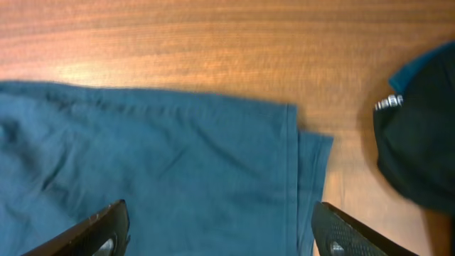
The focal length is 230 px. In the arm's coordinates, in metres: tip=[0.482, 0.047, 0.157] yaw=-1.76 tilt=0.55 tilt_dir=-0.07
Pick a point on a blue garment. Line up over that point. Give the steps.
Blue garment: at (209, 162)
Going straight down, the gripper lands at: (236, 175)
Offset right in the image ≈ -0.031 m
Offset up in the image ≈ 0.014 m
Image right, in the arm's axes = (cos(yaw), sin(yaw)) = (cos(-1.76), sin(-1.76)) = (-0.188, -0.982)
Image up, in the arm's axes = (-sin(yaw), cos(yaw)) = (0.982, -0.188)
Move = offset right × image right + offset up × image up = -0.031 × (-0.188, -0.982) + 0.014 × (0.982, -0.188) = (0.020, 0.028) m
Target = tip + move = (0.482, 0.047) + (0.020, 0.028) = (0.502, 0.075) m
Distance to move = √(0.020² + 0.028²) = 0.034 m
Lined up already (within 0.02 m)? 0.034 ≥ 0.02, so no
